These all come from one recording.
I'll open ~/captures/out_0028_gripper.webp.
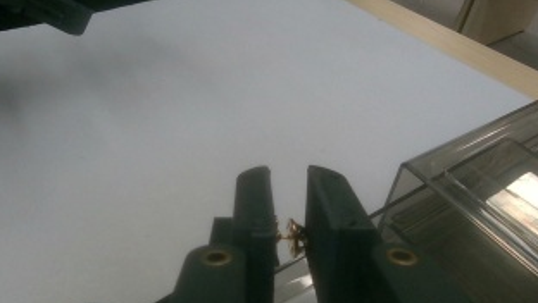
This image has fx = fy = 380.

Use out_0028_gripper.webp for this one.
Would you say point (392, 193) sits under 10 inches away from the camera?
yes
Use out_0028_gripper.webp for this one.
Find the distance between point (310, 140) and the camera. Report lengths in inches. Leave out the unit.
12.4
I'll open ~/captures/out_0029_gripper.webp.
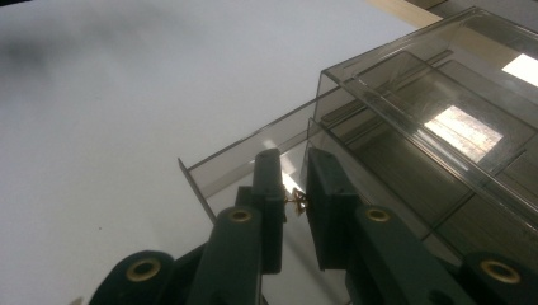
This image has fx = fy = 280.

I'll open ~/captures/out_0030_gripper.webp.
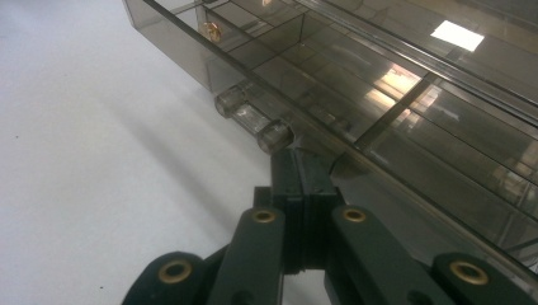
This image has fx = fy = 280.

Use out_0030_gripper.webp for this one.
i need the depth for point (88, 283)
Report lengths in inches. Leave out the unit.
6.0
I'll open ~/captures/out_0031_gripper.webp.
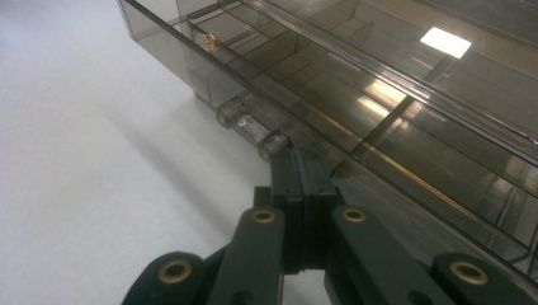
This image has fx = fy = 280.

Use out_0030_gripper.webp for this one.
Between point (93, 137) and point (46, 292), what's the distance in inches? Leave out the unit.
4.2
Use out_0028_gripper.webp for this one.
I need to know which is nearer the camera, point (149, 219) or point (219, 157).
point (149, 219)
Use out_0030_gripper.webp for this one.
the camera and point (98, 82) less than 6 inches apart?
no
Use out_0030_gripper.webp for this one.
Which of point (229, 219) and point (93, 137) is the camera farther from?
point (93, 137)
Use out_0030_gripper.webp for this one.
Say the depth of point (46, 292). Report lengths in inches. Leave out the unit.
5.9
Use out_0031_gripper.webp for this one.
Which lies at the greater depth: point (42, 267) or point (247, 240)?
point (42, 267)
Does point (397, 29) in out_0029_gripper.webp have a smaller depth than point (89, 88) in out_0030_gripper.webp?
no
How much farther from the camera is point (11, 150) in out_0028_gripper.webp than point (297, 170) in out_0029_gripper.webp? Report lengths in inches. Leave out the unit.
2.5
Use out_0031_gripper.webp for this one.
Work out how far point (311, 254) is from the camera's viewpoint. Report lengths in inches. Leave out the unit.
3.1
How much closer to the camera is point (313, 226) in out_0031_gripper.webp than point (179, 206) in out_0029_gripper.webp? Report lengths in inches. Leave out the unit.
5.1
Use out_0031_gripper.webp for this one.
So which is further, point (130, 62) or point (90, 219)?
point (130, 62)
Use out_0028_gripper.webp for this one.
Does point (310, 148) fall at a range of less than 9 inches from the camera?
no
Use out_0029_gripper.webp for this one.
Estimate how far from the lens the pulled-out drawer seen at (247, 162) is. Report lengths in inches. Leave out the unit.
9.2
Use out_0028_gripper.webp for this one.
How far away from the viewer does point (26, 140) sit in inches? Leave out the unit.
11.9
